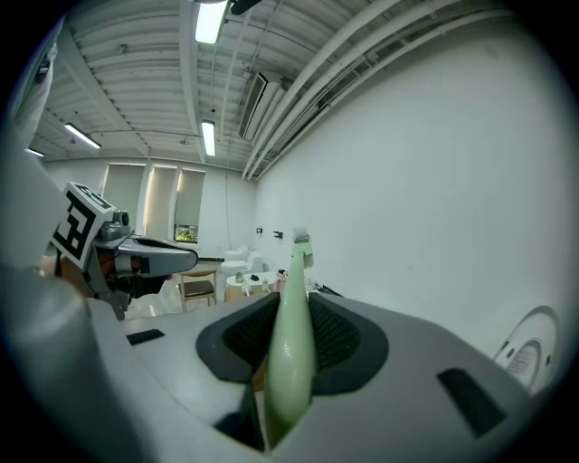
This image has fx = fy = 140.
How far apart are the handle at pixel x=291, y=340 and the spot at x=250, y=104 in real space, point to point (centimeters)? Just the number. 219.8
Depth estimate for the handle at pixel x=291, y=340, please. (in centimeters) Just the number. 7.1
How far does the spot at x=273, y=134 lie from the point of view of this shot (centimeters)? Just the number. 185.2
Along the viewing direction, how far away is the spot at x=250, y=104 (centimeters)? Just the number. 138.0
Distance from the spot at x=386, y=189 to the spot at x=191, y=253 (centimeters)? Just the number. 100.5
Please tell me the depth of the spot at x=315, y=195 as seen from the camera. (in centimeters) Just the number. 146.1
